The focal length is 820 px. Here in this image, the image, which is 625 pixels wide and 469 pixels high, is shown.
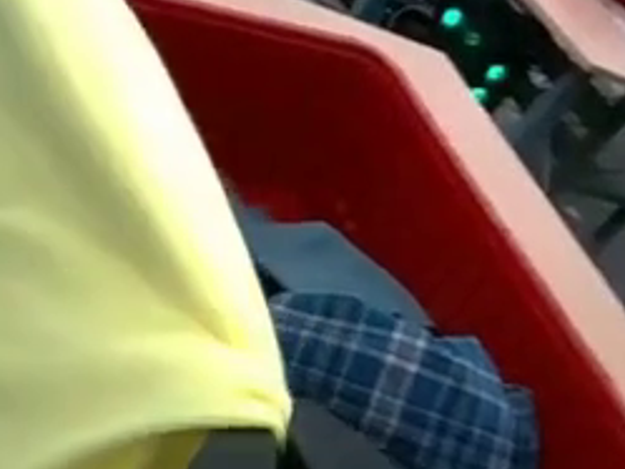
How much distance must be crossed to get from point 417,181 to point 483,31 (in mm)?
2962

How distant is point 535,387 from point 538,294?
7.8cm

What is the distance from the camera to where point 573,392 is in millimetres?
674

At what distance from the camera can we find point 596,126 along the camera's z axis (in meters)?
3.53

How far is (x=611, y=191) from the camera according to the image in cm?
364.5

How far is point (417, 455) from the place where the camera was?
0.61 metres

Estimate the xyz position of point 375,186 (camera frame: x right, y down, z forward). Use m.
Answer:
(0.063, -0.049, 0.893)

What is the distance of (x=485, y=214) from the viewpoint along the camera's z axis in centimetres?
77.4

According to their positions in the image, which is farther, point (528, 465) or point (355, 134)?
point (355, 134)

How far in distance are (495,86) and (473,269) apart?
295.3 centimetres

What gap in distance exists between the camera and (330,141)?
948 mm

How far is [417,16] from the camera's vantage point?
12.623 feet

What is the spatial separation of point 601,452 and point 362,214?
0.36m

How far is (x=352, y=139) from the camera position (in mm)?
932

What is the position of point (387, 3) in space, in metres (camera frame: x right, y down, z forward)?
(0.321, -1.041, 3.914)

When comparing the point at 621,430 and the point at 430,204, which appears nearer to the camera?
the point at 621,430

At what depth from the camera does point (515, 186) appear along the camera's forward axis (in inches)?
56.26

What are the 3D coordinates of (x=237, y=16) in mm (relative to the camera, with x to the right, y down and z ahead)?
(-76, -211, 813)

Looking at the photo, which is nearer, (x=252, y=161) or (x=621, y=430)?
(x=621, y=430)

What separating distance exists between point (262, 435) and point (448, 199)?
2.402 ft
